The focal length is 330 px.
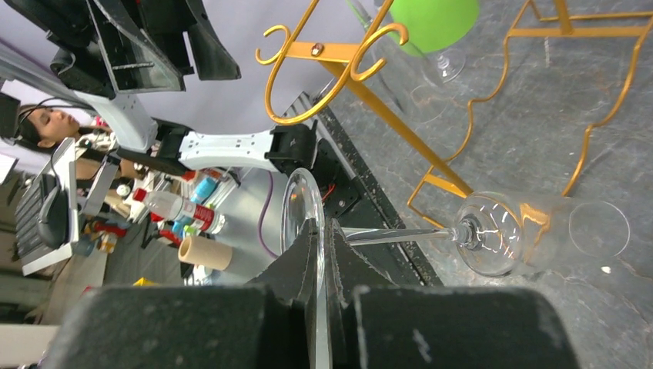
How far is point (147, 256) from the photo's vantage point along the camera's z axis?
346.8 centimetres

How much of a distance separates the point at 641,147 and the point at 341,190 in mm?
416

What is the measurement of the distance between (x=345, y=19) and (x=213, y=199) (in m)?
0.622

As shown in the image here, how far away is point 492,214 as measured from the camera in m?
0.210

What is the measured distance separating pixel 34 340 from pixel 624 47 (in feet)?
12.663

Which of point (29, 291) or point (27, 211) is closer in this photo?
point (27, 211)

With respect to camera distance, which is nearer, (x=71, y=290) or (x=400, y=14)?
(x=400, y=14)

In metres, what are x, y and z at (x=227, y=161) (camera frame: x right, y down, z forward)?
(-0.180, -0.045, 0.616)

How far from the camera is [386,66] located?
684mm

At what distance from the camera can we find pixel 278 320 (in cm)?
4.4

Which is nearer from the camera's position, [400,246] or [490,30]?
[400,246]

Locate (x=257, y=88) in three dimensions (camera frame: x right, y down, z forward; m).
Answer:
(-0.170, -0.245, 0.836)

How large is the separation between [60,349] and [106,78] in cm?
50.1

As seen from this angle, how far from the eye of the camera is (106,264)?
14.314 ft

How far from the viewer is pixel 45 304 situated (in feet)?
14.307

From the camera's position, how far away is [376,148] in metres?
0.616

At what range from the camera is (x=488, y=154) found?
1.513ft

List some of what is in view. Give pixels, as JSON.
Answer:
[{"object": "gold wine glass rack", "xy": [386, 115]}, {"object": "clear wine glass", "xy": [501, 242]}]
